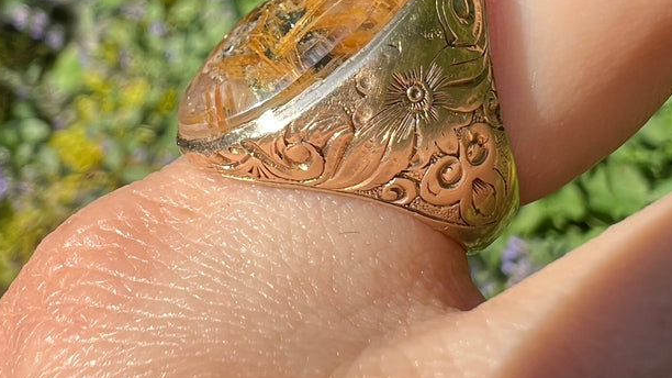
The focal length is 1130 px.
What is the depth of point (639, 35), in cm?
8.2
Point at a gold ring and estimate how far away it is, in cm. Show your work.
Pixel: (366, 86)
Endpoints: (204, 66), (497, 106)
Size in pixels = √((497 - 204)² + (106 - 66)²) = 296 px
Actual size ≈ 1.9 cm
Depth = focal length · actual size / size in pixels = 1130 · 1.9 / 296 = 7.3 cm
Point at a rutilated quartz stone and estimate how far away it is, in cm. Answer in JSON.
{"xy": [308, 28], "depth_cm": 7.5}
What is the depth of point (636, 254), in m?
0.07
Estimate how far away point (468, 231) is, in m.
0.08
